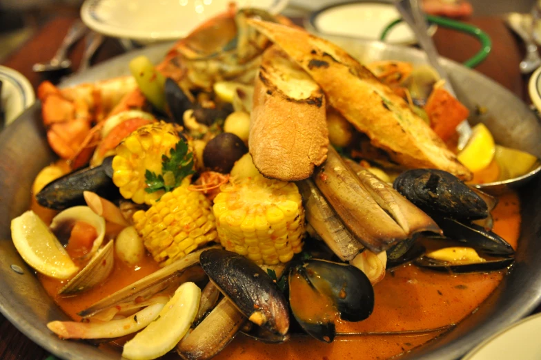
As far as I can tell, the toasted baguette slice located at (364, 101) is 33 centimeters from the camera.
As far as I can tell, the corn cob piece located at (260, 219) is 27 centimeters from the camera.
As far as I can tell, the surface at (225, 158) is 33 centimeters from the camera.
As far as I can tell, the black mussel shell located at (441, 194) is 29 centimeters from the camera.
As far as I can tell, the razor clam shell located at (154, 282) is 29 centimeters from the camera.
As far as I can tell, the surface at (135, 148) is 32 centimeters from the camera.
Measured from the camera, the surface at (279, 222) is 27 centimeters away.
The camera sees the surface at (444, 260) at a depth of 30 centimeters.
